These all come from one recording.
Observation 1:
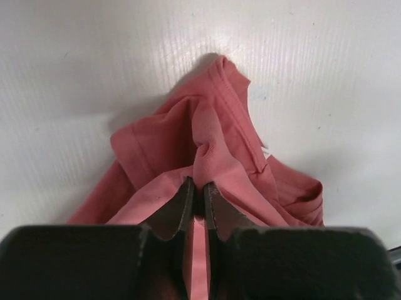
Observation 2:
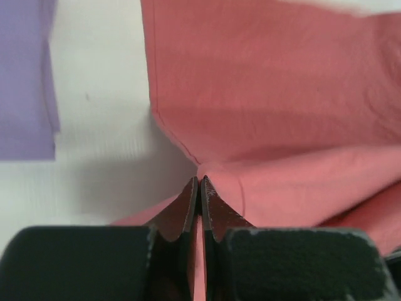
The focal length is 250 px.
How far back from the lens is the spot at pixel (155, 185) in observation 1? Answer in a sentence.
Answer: The camera is separated from the spot at pixel (155, 185) in observation 1 by 17 centimeters.
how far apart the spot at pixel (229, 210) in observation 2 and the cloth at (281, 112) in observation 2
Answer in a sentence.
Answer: As the crow flies, the spot at pixel (229, 210) in observation 2 to the cloth at (281, 112) in observation 2 is 33 centimeters.
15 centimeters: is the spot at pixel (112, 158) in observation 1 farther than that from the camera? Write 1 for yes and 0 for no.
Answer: 1
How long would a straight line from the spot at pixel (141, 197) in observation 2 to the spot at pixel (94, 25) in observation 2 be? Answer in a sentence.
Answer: The distance from the spot at pixel (141, 197) in observation 2 to the spot at pixel (94, 25) in observation 2 is 23 centimeters.
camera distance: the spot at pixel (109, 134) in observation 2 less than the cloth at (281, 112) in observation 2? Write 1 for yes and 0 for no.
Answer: 1
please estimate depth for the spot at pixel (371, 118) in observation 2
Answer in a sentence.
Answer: The z-distance from the camera to the spot at pixel (371, 118) in observation 2 is 45 centimeters.
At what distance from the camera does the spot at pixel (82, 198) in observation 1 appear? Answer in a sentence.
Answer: From where the picture was taken, the spot at pixel (82, 198) in observation 1 is about 21 centimeters away.
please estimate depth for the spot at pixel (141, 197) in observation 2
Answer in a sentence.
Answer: The scene depth at the spot at pixel (141, 197) in observation 2 is 34 centimeters.
